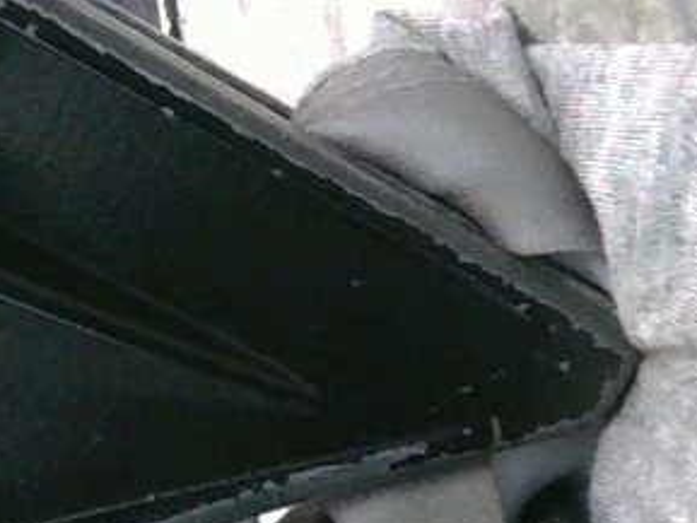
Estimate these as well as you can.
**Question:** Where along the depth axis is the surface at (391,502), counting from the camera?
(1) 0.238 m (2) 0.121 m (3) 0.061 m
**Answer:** 2

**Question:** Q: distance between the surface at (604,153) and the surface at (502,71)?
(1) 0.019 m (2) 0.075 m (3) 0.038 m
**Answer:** 1

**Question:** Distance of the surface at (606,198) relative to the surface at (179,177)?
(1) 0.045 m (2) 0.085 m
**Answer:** 1

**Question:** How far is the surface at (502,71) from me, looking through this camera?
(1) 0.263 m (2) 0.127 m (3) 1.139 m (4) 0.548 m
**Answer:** 2

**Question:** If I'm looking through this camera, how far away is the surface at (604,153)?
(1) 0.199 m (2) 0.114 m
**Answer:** 2

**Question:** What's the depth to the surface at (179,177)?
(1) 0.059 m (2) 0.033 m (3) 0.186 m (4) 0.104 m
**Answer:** 4

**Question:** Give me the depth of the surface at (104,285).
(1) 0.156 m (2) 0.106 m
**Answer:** 2

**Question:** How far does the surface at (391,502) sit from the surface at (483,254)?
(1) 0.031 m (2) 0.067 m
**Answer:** 1

